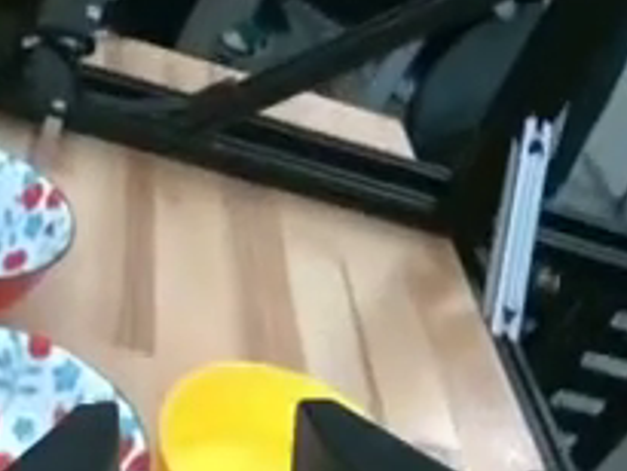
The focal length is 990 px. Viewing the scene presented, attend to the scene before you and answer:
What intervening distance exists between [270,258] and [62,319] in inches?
6.79

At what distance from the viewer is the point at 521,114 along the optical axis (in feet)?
2.38

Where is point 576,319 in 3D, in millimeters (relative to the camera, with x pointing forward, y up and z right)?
(824, -67, 200)

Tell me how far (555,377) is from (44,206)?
0.49 metres

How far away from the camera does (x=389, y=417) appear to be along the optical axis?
22.24 inches

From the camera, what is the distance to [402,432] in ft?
1.82

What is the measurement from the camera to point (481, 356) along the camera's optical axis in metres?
0.66

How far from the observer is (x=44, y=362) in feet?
1.34

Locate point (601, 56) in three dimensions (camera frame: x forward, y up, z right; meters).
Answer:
(0.701, 0.117, 0.183)

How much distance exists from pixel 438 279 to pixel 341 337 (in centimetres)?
13.1

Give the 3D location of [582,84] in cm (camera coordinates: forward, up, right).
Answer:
(71.0, 10.0, 17.4)

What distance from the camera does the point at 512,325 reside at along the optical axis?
694 millimetres

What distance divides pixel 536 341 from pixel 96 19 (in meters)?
0.43

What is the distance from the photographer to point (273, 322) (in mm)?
592

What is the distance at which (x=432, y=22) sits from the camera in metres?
0.67

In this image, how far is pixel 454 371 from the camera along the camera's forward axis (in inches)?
24.69

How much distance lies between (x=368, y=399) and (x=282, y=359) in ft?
0.17
